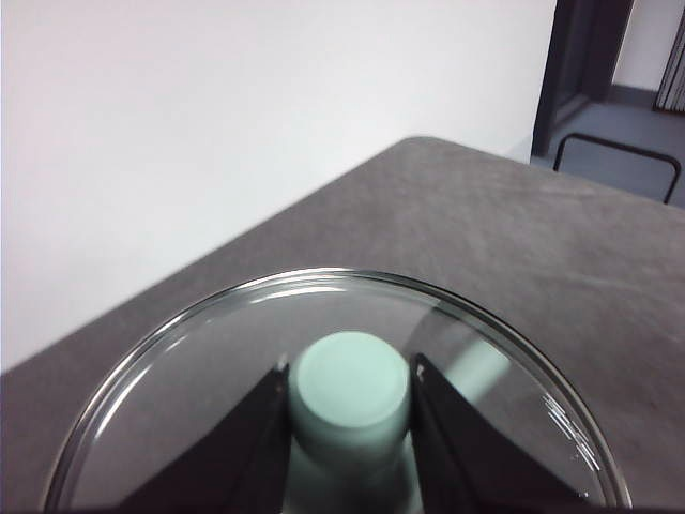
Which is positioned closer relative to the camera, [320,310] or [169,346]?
[169,346]

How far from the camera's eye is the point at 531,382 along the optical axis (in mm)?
170

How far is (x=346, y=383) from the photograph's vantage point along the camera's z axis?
0.364 feet

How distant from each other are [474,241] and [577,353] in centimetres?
20.6

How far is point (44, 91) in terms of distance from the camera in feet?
1.449

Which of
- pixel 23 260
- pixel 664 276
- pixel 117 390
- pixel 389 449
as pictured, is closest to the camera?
pixel 389 449

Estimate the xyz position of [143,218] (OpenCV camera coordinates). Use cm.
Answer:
(-24.0, -4.5, 56.8)

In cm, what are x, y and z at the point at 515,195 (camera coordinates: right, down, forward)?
(25.1, -9.5, 74.3)

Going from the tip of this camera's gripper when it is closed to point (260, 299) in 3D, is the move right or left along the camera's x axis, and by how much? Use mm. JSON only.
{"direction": "left", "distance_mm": 36}

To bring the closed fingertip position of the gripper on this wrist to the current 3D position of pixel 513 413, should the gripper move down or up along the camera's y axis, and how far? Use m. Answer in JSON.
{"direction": "down", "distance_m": 0.024}

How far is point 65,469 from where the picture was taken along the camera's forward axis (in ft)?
0.451

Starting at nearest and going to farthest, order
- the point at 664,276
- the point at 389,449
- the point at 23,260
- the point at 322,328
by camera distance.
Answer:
1. the point at 389,449
2. the point at 322,328
3. the point at 23,260
4. the point at 664,276

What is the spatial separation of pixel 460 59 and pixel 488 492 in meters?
1.002

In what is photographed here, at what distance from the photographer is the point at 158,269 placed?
0.613 meters

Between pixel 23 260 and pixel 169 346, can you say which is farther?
pixel 23 260

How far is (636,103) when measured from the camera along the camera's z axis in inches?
111.78

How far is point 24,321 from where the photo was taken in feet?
1.675

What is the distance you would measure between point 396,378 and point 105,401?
3.86 inches

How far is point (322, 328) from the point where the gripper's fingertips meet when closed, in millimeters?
67

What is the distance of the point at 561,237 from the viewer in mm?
661

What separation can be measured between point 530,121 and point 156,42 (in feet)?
3.655

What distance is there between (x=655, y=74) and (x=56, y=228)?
313.6 cm

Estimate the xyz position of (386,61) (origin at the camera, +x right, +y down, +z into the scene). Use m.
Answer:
(0.059, -0.319, 0.792)

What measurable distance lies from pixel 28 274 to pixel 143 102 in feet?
0.695

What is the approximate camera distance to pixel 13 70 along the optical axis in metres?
0.417

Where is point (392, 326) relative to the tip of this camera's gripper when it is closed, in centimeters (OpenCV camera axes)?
(1.5, -0.3, 6.6)

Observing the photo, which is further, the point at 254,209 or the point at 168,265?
the point at 254,209
